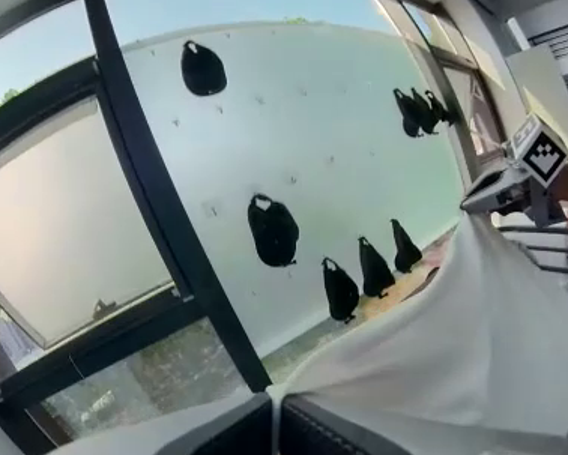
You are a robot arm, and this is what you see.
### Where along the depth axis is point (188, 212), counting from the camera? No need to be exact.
698 mm

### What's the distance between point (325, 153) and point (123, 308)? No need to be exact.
889 mm

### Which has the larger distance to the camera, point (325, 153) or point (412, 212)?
point (412, 212)

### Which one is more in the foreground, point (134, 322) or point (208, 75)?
point (134, 322)

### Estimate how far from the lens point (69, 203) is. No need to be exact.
583 mm

